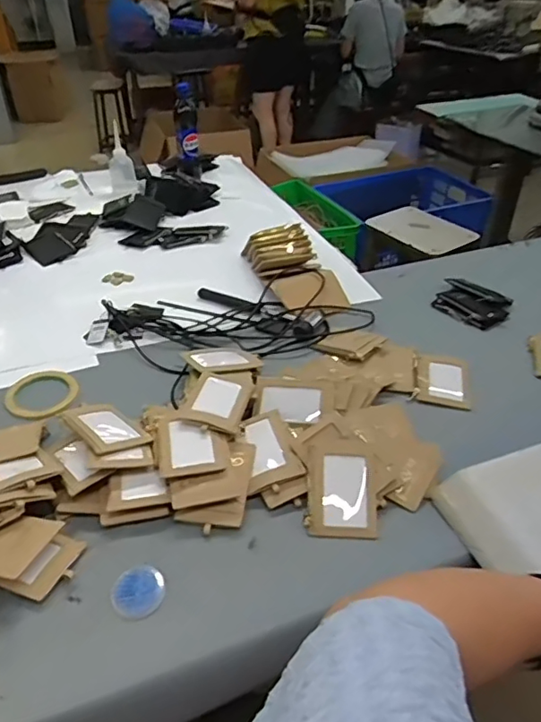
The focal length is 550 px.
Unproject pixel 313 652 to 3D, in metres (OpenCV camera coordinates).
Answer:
(0.022, 0.150, 0.282)

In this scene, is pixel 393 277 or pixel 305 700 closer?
pixel 305 700

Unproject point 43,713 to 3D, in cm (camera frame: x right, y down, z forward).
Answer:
(-19.0, 29.5, 45.8)

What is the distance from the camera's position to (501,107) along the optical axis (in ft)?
6.98

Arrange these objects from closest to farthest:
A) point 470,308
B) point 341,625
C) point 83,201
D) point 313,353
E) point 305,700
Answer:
point 305,700 → point 341,625 → point 313,353 → point 470,308 → point 83,201

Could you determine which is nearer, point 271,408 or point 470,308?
point 271,408

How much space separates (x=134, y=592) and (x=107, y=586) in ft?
0.10

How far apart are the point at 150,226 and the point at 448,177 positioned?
166.5 cm

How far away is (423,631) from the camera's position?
11.52 inches

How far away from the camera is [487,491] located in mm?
602

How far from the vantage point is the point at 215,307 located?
0.97m

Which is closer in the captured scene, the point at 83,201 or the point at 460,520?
the point at 460,520

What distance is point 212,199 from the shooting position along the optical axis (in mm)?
1324

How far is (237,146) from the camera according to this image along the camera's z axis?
101.94 inches

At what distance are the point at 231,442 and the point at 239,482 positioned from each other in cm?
6.1

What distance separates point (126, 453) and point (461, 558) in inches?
15.13

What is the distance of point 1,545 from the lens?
0.55 meters

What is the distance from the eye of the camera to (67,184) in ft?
4.57

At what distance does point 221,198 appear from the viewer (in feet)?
4.37

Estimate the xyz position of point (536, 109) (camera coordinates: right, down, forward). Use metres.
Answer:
(0.939, -0.885, 1.929)

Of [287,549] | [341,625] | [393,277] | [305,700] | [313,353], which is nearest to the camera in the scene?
[305,700]

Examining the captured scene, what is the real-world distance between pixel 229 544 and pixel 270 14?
8.197 feet

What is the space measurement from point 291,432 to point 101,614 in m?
0.30
